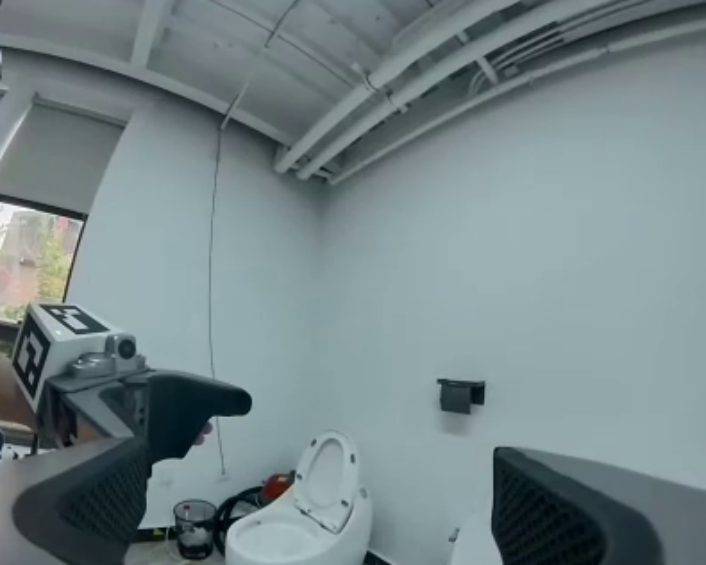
> In this picture, how far from the camera is the spot at (x=202, y=272)? I need it in feet.
~4.6 feet
> Give me the depth of the spot at (x=447, y=453). I need it in feet.
~3.4 feet
> Assess if the spot at (x=447, y=319) is at a larger distance from the camera than the spot at (x=369, y=99).
no
> How far away does the spot at (x=465, y=476) sit from the point where this was shot? I need it in feet.
~3.1 feet
> Estimate the camera's range to the spot at (x=297, y=376). I need it in feet.
~5.5 feet
> Please report the distance between the lens and the spot at (x=193, y=419). I need it in feet.
~0.6 feet
